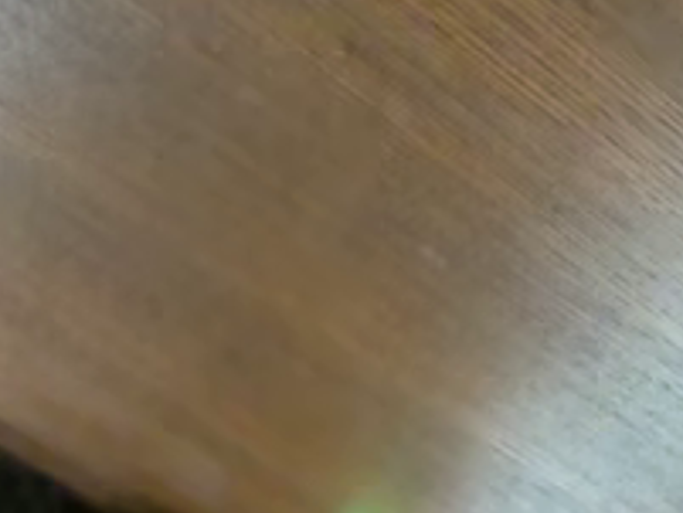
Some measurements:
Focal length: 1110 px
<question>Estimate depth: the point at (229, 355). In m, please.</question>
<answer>approx. 0.322 meters</answer>
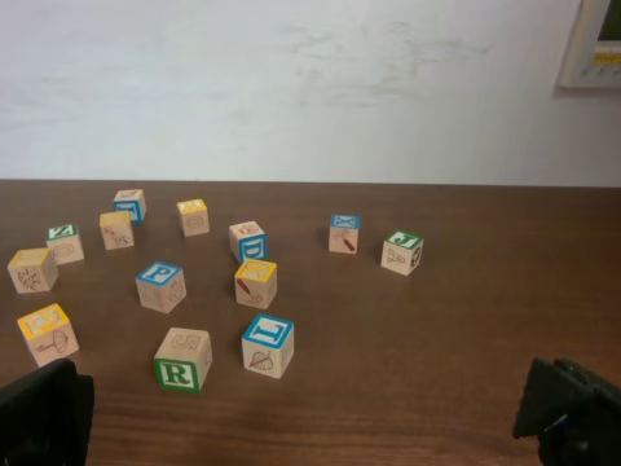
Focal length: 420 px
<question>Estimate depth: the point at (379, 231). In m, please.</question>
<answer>approx. 0.508 meters</answer>
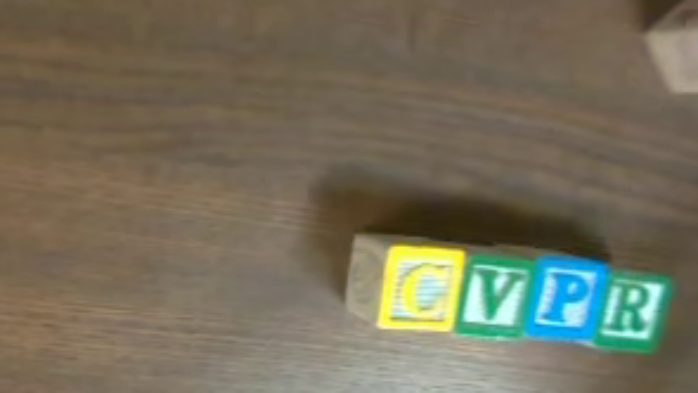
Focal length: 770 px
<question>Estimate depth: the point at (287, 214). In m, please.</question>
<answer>approx. 0.290 meters</answer>
